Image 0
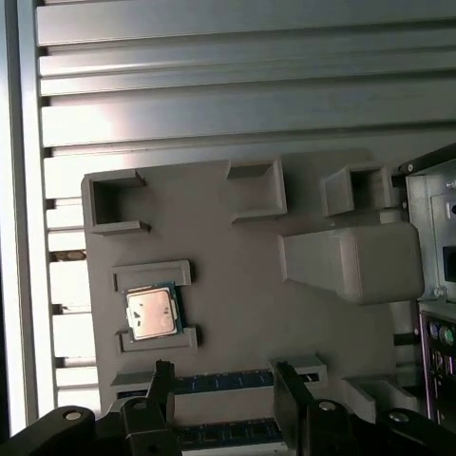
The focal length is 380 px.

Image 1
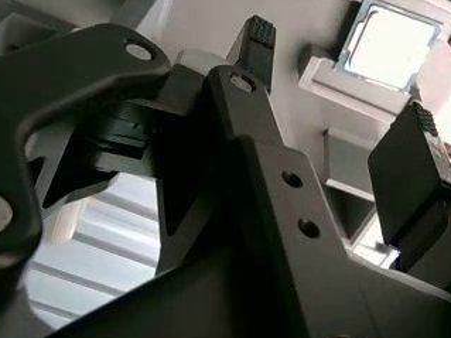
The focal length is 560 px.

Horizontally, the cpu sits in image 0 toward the left.
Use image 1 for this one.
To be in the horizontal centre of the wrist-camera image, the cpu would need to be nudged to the left.
